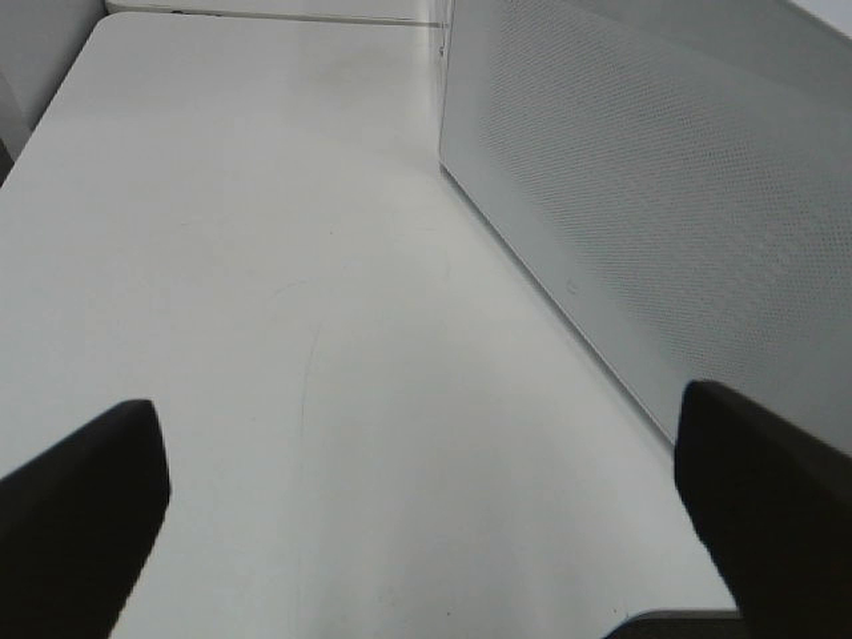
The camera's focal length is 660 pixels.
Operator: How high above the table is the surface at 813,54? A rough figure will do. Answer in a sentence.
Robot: Its height is 228 millimetres.
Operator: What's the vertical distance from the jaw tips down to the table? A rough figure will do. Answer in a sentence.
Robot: The drop is 233 millimetres.
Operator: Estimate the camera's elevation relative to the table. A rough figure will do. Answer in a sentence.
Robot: The camera is at 344 millimetres.
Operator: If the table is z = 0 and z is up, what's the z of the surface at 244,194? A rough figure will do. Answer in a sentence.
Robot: It's 0 millimetres up.
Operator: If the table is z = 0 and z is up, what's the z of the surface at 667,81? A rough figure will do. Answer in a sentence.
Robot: Its height is 184 millimetres.
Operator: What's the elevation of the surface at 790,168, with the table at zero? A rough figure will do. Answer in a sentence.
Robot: Its height is 187 millimetres.
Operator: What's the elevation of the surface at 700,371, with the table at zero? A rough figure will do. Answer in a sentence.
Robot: Its height is 67 millimetres.
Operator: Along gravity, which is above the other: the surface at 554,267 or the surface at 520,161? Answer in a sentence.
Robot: It's the surface at 520,161.
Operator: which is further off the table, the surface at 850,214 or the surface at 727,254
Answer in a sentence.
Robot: The surface at 850,214 is higher.
